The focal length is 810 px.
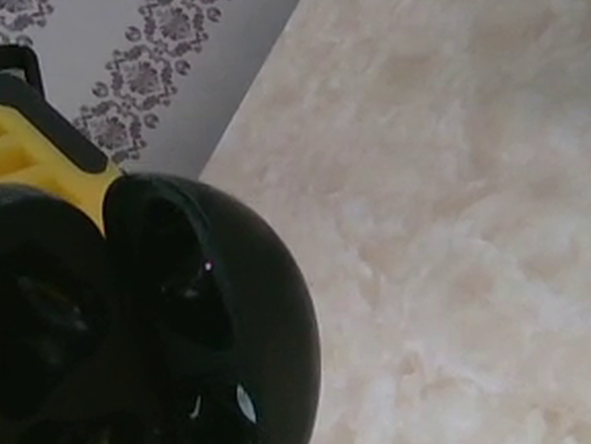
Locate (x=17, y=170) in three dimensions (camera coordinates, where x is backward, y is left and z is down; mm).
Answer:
(-137, 47, -9)

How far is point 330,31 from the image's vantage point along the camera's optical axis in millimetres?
667

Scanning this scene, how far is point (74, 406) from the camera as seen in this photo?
0.096 meters

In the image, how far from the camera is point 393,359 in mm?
429

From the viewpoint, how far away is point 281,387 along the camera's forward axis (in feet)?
0.304

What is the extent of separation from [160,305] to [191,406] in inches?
0.51

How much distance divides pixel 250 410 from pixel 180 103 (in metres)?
0.718

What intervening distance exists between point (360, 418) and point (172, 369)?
1.119ft

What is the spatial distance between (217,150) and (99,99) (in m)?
0.123

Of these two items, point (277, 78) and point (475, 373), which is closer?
point (475, 373)

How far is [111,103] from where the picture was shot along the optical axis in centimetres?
75.8

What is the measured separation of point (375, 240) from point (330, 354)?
0.075 metres

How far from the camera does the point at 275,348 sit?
0.301 feet

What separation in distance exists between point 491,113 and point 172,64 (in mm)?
401

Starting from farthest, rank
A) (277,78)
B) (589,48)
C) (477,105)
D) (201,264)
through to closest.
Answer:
(277,78) → (477,105) → (589,48) → (201,264)

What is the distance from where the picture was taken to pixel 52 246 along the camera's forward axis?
0.309 feet

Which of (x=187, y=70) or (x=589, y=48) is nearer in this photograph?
(x=589, y=48)

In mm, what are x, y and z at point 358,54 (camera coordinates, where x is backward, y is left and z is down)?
(-614, -49, -127)

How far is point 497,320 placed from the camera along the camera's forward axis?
38.4 centimetres

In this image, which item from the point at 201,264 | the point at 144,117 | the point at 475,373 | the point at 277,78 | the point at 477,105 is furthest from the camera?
the point at 144,117

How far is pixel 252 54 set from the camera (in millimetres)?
812

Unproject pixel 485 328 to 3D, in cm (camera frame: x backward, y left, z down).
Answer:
(-38.9, -9.3, 5.2)

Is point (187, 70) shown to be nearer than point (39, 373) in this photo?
No
